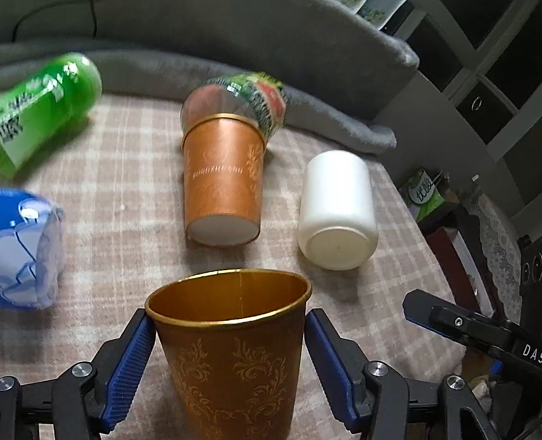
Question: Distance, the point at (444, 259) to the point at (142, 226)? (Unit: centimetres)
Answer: 74.5 cm

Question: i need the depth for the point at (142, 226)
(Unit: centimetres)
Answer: 19.4 cm

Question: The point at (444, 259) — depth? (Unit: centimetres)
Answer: 66.3 cm

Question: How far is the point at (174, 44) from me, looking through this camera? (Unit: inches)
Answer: 11.2 in

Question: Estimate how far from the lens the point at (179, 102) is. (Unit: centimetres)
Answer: 31.1 cm

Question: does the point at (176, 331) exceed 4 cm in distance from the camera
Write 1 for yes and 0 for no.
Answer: 1

